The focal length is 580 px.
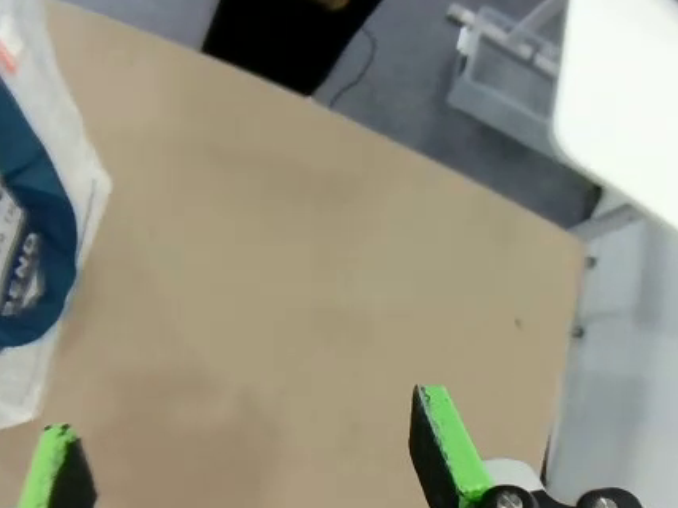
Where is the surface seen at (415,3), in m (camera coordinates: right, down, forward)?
(0.247, -0.866, 1.856)

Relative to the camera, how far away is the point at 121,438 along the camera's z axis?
1.552ft

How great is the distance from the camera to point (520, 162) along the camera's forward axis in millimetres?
1744

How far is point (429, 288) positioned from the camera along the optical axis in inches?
22.69

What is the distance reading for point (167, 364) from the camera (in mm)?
503

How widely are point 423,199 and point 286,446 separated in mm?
289

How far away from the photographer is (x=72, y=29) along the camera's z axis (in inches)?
22.97

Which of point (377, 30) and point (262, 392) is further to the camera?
point (377, 30)

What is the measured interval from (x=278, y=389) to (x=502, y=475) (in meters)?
0.42

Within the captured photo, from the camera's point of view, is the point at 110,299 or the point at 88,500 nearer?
the point at 88,500

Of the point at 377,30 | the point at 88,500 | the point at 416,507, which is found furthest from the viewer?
the point at 377,30

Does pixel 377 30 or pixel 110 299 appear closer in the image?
pixel 110 299

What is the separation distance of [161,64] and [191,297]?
0.863ft

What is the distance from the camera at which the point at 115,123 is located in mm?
562

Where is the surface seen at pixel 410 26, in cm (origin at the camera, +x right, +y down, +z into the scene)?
(22.5, -76.4, 181.9)

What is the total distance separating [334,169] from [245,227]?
112 millimetres

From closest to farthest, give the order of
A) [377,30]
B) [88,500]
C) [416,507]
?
1. [88,500]
2. [416,507]
3. [377,30]

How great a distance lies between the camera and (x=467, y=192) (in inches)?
24.36

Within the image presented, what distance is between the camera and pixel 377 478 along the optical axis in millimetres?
509

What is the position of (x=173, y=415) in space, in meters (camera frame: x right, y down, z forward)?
(-0.150, 0.141, 0.490)

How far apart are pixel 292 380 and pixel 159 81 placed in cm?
34.4

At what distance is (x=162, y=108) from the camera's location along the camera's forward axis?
1.892 feet

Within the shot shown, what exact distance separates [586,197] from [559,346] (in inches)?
52.53
